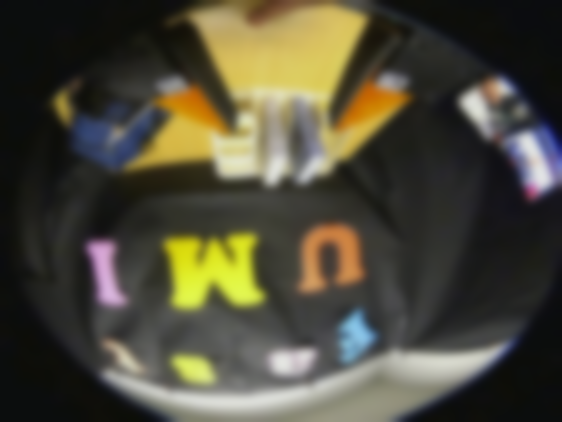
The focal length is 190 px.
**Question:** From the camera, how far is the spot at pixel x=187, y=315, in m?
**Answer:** 0.466 meters

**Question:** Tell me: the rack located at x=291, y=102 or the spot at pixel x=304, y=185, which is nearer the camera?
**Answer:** the rack located at x=291, y=102

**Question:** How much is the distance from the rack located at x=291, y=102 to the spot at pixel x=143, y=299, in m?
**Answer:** 0.825 meters

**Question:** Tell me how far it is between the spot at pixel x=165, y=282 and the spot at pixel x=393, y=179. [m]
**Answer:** 1.062 meters

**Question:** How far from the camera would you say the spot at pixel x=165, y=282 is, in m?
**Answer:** 0.478 meters

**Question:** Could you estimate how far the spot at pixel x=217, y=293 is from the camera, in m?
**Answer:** 0.514 meters

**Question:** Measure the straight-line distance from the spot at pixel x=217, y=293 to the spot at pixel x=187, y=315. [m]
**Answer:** 0.154 meters

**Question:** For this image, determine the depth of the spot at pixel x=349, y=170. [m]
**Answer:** 0.802 meters

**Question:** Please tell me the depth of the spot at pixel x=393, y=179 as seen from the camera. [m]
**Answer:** 0.770 meters

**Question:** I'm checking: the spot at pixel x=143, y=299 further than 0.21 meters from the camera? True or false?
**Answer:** true

